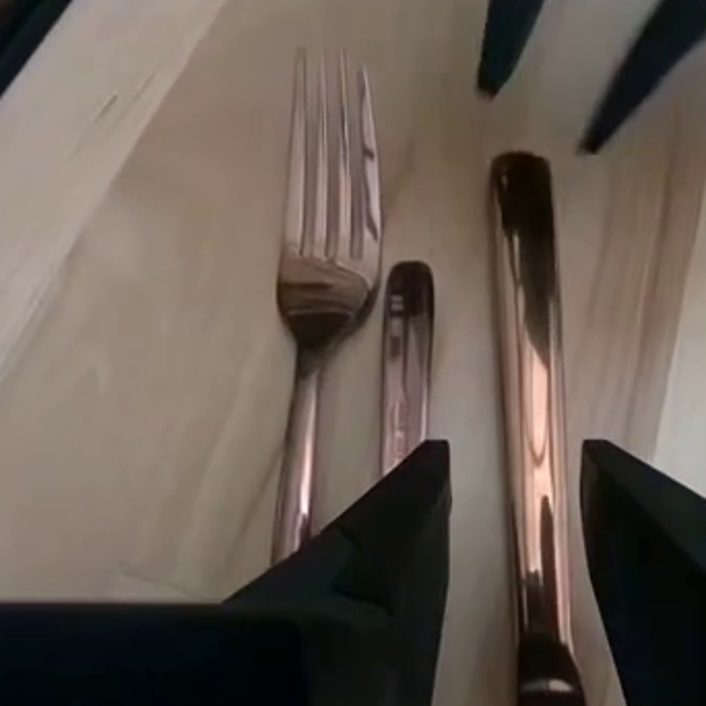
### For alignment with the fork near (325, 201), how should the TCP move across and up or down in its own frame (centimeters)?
Left by 4.1 centimeters, then up by 3.2 centimeters

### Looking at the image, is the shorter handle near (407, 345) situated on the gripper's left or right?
Left

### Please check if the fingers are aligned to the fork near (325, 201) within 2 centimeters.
No

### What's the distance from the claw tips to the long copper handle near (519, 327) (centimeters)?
Approximately 4.2 centimeters

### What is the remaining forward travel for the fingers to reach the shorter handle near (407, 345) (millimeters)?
Approximately 39 millimeters

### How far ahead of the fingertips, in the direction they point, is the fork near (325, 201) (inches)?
Approximately 2.6 inches

